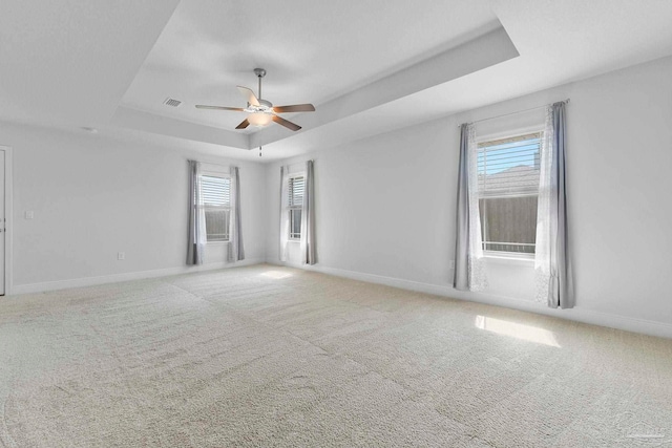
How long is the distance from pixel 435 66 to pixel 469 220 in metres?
1.95

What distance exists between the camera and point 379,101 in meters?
3.97

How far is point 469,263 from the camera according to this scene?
4082mm

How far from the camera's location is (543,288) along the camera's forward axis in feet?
11.4

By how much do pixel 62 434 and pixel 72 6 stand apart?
2.60m

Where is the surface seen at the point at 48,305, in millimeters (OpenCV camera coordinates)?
(-3642, 1039, 3924)

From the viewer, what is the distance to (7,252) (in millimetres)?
4523

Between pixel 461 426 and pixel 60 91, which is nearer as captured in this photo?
pixel 461 426

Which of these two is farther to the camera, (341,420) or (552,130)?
(552,130)

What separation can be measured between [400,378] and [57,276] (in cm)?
561

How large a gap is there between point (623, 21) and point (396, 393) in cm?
319

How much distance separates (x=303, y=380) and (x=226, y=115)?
4.50 m

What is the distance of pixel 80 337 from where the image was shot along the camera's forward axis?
9.47 feet

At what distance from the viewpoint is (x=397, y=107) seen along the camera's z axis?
4.04m

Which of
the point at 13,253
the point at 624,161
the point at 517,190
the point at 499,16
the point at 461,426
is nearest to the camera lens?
the point at 461,426

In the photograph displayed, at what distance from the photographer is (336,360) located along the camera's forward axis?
242 cm

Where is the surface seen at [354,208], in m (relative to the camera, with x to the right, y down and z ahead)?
(0.34, -0.29, 5.72)

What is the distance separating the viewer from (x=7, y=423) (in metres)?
1.65

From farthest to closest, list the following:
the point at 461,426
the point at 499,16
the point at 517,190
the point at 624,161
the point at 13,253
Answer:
the point at 13,253
the point at 517,190
the point at 624,161
the point at 499,16
the point at 461,426

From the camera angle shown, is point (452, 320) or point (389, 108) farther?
point (389, 108)

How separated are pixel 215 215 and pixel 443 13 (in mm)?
5765

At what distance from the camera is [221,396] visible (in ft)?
6.34

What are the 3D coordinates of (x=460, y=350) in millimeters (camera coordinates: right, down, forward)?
(1050, 1072, 2611)
